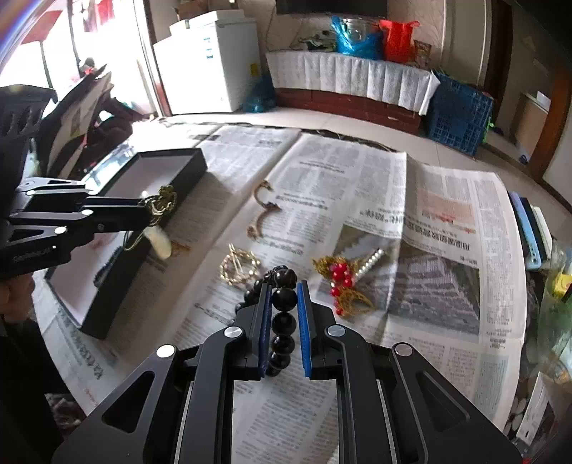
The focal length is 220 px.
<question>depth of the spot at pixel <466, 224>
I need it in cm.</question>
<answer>22.3 centimeters</answer>
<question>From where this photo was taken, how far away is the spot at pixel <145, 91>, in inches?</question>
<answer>63.7 inches</answer>
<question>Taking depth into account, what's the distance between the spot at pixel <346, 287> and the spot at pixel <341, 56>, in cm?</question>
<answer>151.4 centimeters</answer>
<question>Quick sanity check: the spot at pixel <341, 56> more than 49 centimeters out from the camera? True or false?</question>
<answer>true</answer>
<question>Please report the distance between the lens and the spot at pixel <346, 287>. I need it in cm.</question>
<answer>18.6 centimeters</answer>
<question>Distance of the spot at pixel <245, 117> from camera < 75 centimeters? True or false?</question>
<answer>false</answer>
